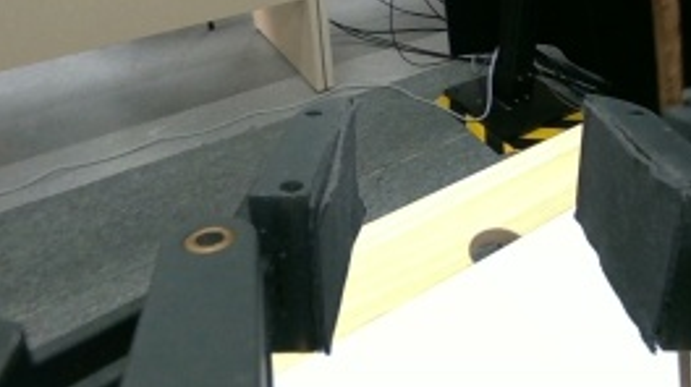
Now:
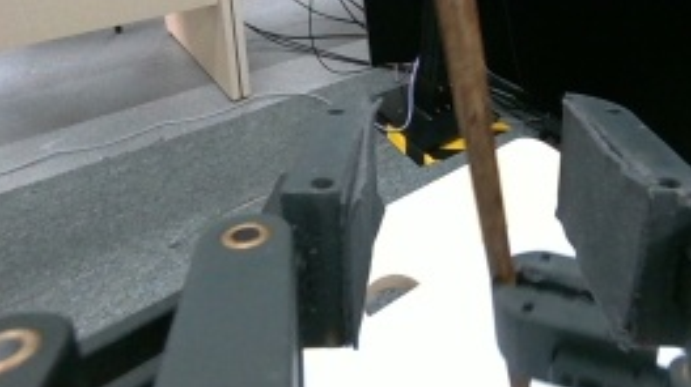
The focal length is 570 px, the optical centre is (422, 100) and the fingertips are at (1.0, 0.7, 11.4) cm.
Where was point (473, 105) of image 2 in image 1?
out of view
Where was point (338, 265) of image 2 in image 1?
[586, 47]
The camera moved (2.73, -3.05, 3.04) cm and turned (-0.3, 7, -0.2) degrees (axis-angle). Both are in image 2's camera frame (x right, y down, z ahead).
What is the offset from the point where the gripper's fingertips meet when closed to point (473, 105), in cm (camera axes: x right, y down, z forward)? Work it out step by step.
Match in image 1: out of view, so can't triangulate
Depth ≈ 9.7 cm
Right of the camera = (x - centre x) · depth / focal length = (473 - 422) · 9.7 / 570 = 0.9 cm
Down from the camera = (y - centre y) · depth / focal length = (105 - 100) · 9.7 / 570 = 0.1 cm
From the fingertips = (right, down, depth) - fingertips = (0.9, 0.1, 9.7) - (1.0, 0.7, 11.4) = (-0.1, -0.6, -1.7) cm
Between the fingers? maybe
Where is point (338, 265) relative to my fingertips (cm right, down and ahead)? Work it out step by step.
Match in image 1: (586, 47)
Lens distortion: small
Without the rotation = (586, 47) rotated by (0.3, -7, 0.2) degrees = (513, 46)
Disparity in y = 46 - 265 = -219 px
Pixels from centre = 46 - 100 = -54 px
Depth = (focal length · move down - pixels from centre · move ahead) / disparity = (570 · (-3.05) - (-54) · 3.04) / (-219) = (-1738.5 - (-164.16)) / (-219) = -1574.34 / (-219) = 7.2 cm
Right of the camera = (x - centre x) · depth / focal length = (338 - 422) · 7.2 / 570 = -1.1 cm
Down from the camera = (y - centre y) · depth / focal length = (265 - 100) · 7.2 / 570 = 2.1 cm
From the fingertips = (right, down, depth) - fingertips = (-1.1, 2.1, 7.2) - (1.0, 0.7, 11.4) = (-2.1, 1.4, -4.2) cm
Between the fingers? maybe
